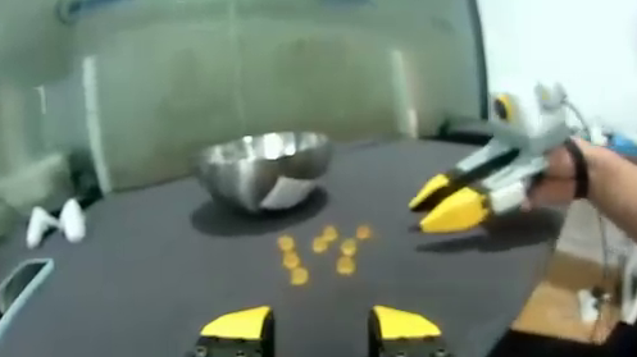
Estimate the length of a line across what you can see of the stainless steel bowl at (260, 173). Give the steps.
True size: about 15.9 cm
Opposite edges: (201, 180), (327, 165)
Size in the image = sqrt((327 - 201)^2 + (180 - 165)^2) = 127 px
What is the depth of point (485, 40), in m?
1.232
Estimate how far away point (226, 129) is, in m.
0.727
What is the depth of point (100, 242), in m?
0.293
